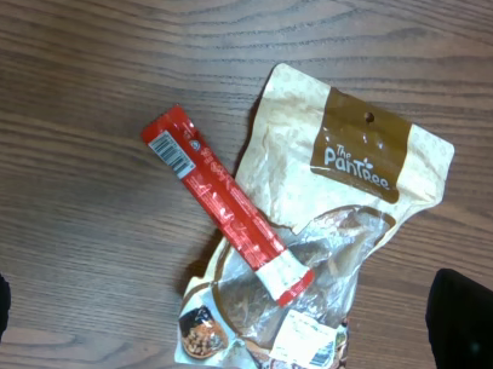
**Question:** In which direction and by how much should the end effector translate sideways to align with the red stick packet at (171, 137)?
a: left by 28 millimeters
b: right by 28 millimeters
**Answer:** a

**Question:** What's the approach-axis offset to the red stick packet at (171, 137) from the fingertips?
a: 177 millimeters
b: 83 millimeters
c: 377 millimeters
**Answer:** a

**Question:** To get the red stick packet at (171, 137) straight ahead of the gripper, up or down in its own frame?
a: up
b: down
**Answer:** b

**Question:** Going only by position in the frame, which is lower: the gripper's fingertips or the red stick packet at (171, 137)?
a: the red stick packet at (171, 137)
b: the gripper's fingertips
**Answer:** b

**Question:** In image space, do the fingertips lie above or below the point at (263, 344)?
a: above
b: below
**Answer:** a

